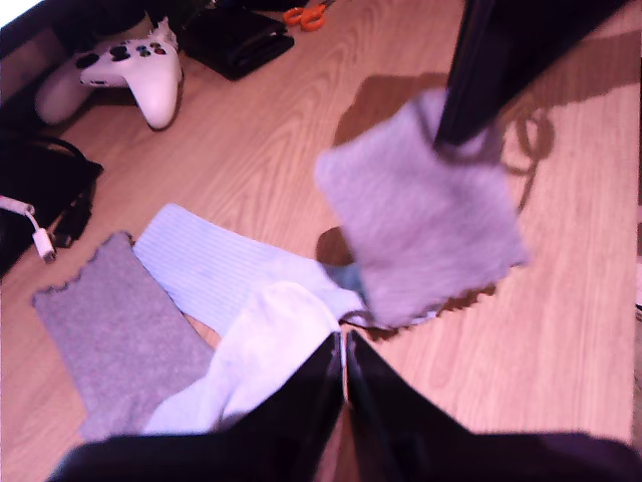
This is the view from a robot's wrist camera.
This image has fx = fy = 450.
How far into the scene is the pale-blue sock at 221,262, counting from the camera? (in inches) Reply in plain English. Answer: Close to 12.9 in.
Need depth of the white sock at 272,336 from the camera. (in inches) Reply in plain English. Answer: Around 10.1 in.
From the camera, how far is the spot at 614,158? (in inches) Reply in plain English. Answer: Somewhere near 13.6 in.
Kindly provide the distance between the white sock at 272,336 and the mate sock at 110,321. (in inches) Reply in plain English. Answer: Roughly 5.4 in.
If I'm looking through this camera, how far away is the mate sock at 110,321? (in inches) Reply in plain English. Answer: It's roughly 12.7 in from the lens.
